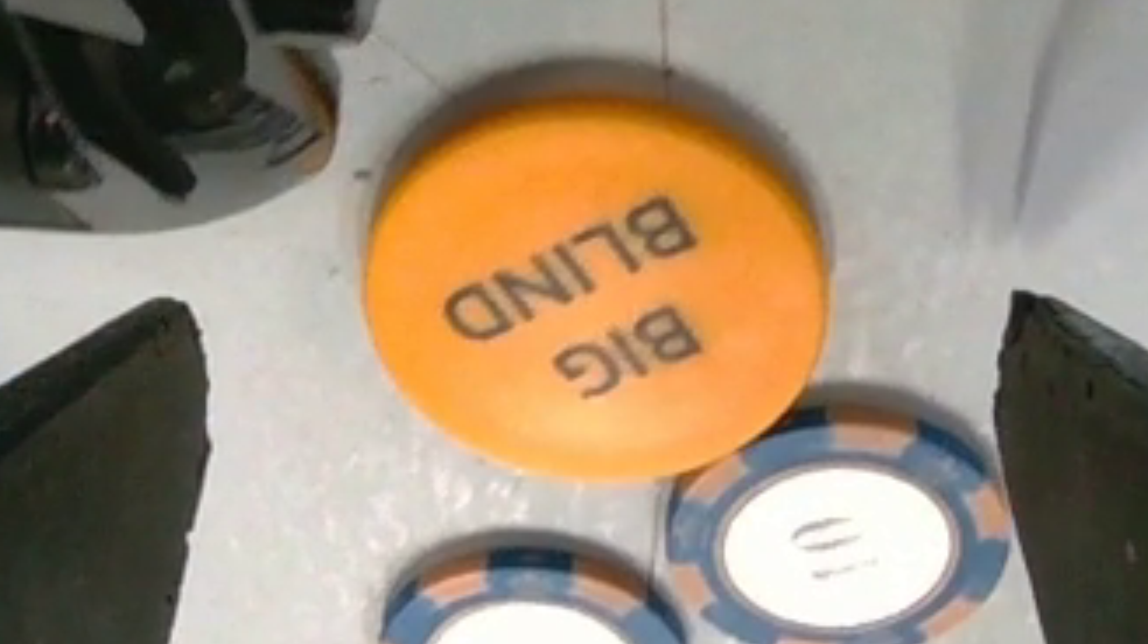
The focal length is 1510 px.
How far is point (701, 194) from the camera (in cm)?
14.9
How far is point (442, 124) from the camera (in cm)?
15.1
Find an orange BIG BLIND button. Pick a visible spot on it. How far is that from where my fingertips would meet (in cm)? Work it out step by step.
Where the fingertips would meet: at (598, 327), depth ≈ 14.9 cm
Orange BIG BLIND button: at (596, 260), depth ≈ 15.4 cm
Ahead = object depth - fingertip depth = 15.4 - 14.9 = 0.5 cm
Right of the fingertips ≈ 0.0 cm
Down from the fingertips ≈ -0.6 cm
Straight-line distance = sqrt(ahead^2 + right^2 + down^2) = sqrt(0.5^2 + 0.0^2 + (-0.6)^2) = 0.8 cm
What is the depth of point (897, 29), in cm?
14.2
